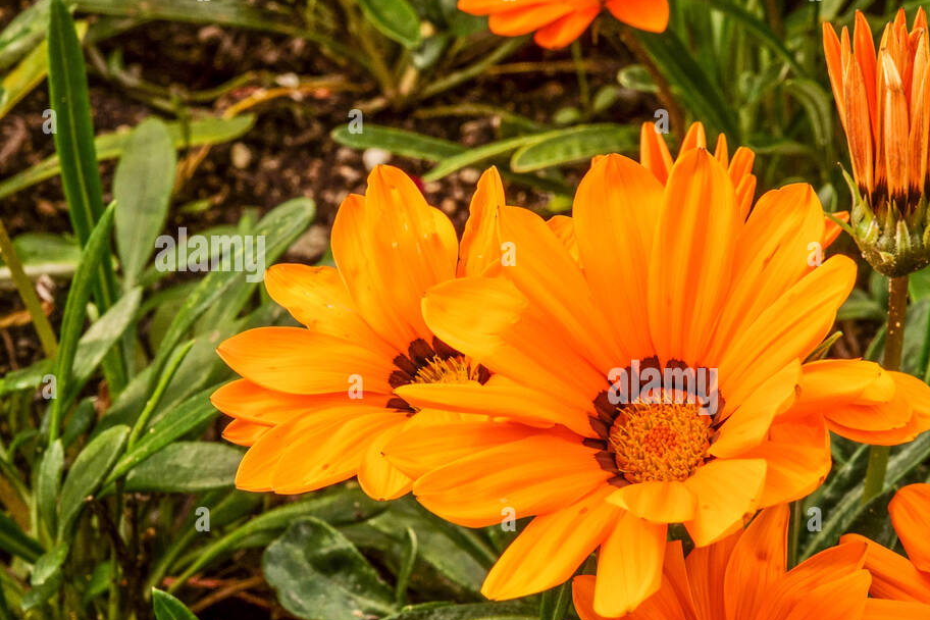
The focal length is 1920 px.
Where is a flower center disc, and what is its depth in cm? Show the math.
Position in the image: (661, 437)
Edge pixels: (610, 451), (712, 421)
Size in the image = √((712 - 610)² + (451 - 421)²) = 106 px
True size ≈ 1.7 cm
Depth = focal length · true size / size in the image = 1920 · 1.7 / 106 = 30.8 cm
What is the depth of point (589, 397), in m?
0.318
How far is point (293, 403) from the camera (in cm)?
33.2
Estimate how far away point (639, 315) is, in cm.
31.9
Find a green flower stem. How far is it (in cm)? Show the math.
Position in the image: (889, 363)
Edge pixels: (869, 502), (902, 275)
Size in the image = √((902 - 869)² + (502 - 275)²) = 229 px
True size ≈ 3.9 cm
Depth = focal length · true size / size in the image = 1920 · 3.9 / 229 = 32.7 cm
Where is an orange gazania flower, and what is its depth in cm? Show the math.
Position in the image: (648, 375)
Edge pixels: (420, 499), (854, 268)
Size in the image = √((854 - 420)² + (499 - 268)²) = 492 px
True size ≈ 7.8 cm
Depth = focal length · true size / size in the image = 1920 · 7.8 / 492 = 30.4 cm
